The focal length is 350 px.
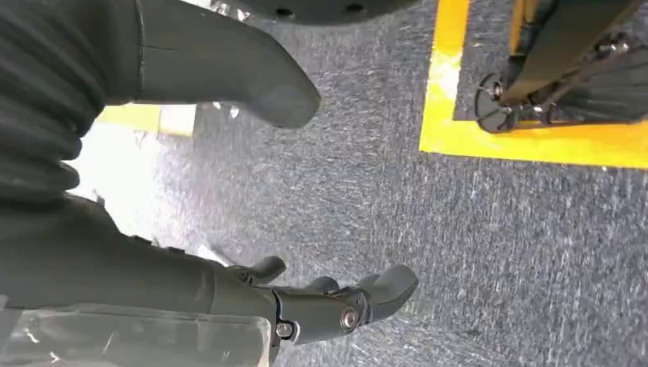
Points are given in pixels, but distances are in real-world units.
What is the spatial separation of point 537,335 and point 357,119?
530 mm

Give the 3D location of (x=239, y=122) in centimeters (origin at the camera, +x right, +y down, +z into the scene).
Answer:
(-28.8, -20.8, 119.6)

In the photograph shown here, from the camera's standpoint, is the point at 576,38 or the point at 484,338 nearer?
the point at 576,38

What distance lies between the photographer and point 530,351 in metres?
0.522

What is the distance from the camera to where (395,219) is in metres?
0.716

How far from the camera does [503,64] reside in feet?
1.886

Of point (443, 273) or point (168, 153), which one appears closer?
point (443, 273)

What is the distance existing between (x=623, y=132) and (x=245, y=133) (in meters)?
0.965

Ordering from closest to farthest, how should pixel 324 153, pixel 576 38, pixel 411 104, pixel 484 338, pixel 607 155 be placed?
pixel 576 38 < pixel 607 155 < pixel 484 338 < pixel 411 104 < pixel 324 153

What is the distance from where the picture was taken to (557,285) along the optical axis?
1.646ft

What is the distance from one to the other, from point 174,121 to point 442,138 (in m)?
1.256

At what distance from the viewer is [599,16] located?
0.251 m

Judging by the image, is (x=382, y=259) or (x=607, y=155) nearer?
(x=607, y=155)

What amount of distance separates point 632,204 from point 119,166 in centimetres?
254.6

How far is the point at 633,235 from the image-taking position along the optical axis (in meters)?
0.445

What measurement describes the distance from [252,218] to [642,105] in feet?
3.114

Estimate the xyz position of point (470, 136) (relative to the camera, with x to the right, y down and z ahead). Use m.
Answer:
(0.253, -0.080, 0.608)

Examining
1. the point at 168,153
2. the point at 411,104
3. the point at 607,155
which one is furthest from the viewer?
the point at 168,153

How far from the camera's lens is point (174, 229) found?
5.231 feet

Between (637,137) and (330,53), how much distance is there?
25.23 inches

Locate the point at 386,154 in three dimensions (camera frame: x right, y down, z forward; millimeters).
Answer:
(130, -60, 742)

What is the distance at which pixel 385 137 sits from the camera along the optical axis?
744mm

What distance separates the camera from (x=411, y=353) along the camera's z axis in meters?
0.670
